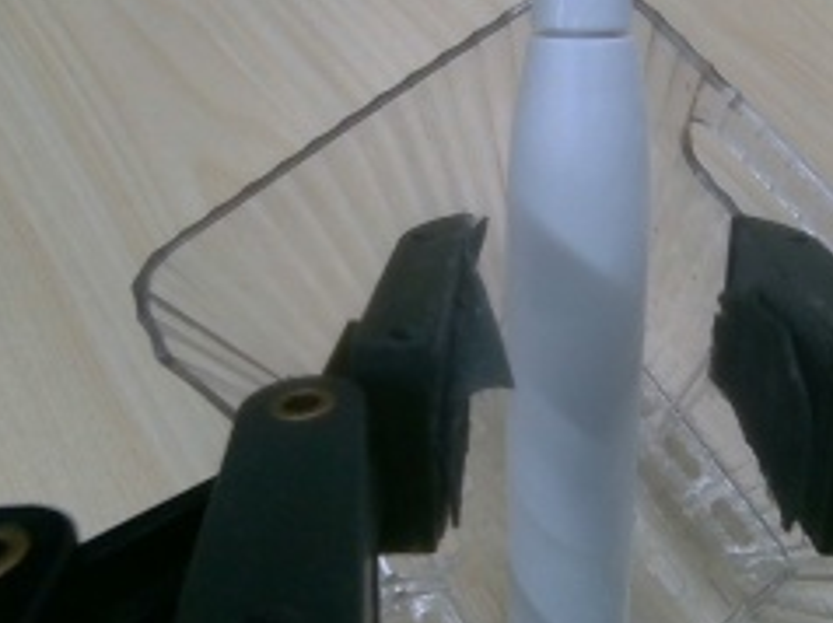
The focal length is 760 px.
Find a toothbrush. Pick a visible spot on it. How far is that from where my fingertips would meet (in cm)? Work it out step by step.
Where the fingertips would meet: at (590, 282), depth: about 11.2 cm
Toothbrush: at (579, 169), depth: about 11.4 cm
Ahead = object depth - fingertip depth = 11.4 - 11.2 = 0.2 cm
Right of the fingertips: about -0.1 cm
Down from the fingertips: about -1.7 cm
Straight-line distance = sqrt(ahead^2 + right^2 + down^2) = sqrt(0.2^2 + (-0.1)^2 + (-1.7)^2) = 1.7 cm
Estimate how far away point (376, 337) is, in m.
0.074
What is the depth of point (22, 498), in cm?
20.3
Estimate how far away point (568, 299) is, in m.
0.100
